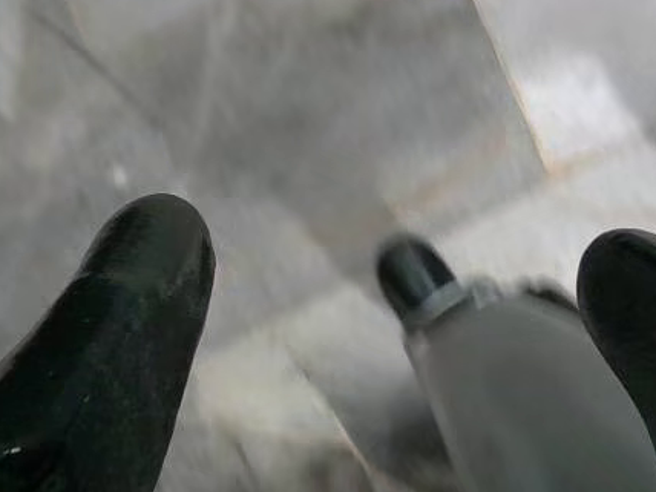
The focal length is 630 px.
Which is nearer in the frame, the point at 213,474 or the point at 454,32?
the point at 454,32

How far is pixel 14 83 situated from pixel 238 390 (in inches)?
15.31

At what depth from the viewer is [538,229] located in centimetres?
61.6

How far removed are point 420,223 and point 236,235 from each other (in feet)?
0.612

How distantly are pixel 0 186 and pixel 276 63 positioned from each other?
31.5 centimetres

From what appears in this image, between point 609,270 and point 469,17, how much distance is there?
0.549 metres

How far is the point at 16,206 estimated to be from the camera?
66.2cm

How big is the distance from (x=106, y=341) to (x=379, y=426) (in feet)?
2.049

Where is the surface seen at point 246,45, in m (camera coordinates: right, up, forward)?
(-0.081, 0.198, 0.612)

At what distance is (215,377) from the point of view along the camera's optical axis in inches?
26.19

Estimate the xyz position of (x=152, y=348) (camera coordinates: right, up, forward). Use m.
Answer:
(-0.021, -0.012, 0.075)

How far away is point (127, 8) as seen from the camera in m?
0.619

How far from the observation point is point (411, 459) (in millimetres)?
664

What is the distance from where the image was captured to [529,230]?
616 mm

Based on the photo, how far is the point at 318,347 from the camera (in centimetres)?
64.9

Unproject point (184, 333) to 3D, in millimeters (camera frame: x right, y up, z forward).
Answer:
(-20, -12, 89)

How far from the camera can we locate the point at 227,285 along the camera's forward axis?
646 mm

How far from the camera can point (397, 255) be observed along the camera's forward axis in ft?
1.950

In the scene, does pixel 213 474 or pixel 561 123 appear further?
pixel 213 474

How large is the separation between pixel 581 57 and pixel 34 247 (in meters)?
0.588
